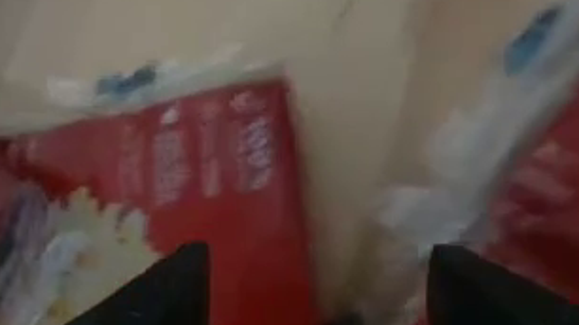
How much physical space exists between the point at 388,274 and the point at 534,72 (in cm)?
5.9

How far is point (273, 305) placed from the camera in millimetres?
130

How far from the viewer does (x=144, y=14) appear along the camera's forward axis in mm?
170

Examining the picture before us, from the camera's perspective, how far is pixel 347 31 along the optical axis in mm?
158

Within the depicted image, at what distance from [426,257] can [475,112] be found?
0.04 m

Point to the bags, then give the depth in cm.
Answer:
[231,201], 13.8 cm

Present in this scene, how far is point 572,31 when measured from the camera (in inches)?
5.82

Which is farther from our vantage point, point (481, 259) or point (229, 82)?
point (229, 82)

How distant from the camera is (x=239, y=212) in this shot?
0.14 m

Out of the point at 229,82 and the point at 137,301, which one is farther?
the point at 229,82

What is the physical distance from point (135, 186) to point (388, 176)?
0.06m

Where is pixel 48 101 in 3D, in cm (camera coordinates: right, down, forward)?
(-6.8, -1.7, 17.1)

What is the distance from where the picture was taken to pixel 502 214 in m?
0.14

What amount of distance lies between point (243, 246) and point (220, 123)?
0.03 metres

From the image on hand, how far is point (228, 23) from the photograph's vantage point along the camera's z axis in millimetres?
165

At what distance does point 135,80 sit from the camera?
167 mm

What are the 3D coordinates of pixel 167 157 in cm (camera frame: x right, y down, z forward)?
(-2.9, -0.1, 14.5)

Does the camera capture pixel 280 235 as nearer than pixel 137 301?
No
